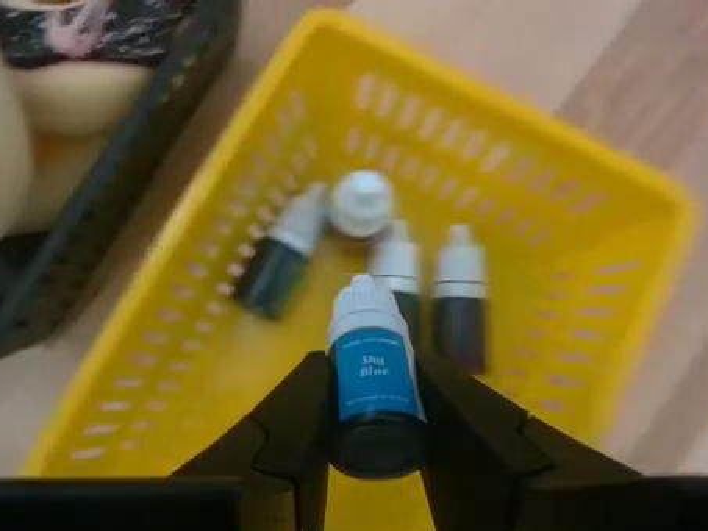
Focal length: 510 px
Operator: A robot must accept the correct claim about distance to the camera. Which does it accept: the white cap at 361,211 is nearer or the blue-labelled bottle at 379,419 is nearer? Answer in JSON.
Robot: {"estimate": "the blue-labelled bottle is nearer"}
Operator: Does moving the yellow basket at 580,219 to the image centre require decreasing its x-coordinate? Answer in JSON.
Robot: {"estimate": "yes"}
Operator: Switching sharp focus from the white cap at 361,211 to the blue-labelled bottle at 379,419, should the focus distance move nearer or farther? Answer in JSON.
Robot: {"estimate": "nearer"}
